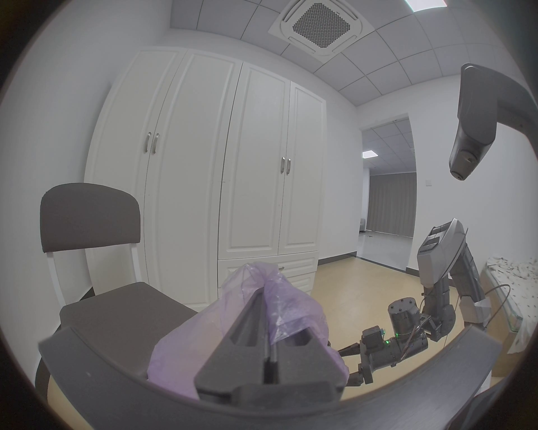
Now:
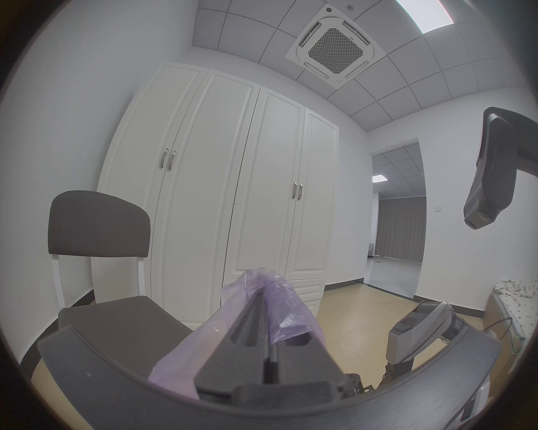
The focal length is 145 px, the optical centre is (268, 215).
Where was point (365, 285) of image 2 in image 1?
[358, 258]
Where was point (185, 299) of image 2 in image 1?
[182, 282]
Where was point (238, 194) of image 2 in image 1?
[225, 172]
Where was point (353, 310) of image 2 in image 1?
[347, 282]
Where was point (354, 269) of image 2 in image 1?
[347, 243]
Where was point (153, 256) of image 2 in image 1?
[146, 240]
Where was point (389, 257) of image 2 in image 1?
[381, 231]
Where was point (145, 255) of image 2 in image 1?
[138, 241]
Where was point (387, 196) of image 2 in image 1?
[378, 172]
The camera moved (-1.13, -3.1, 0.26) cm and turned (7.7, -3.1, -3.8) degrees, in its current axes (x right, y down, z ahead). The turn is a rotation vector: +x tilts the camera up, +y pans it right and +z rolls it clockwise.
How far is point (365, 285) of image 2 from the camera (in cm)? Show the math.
In image 1: (358, 258)
Lens distortion: too large to triangulate
Estimated depth ≈ 206.8 cm
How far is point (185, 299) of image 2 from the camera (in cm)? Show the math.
In image 1: (182, 282)
Lens distortion: too large to triangulate
Estimated depth ≈ 67.2 cm
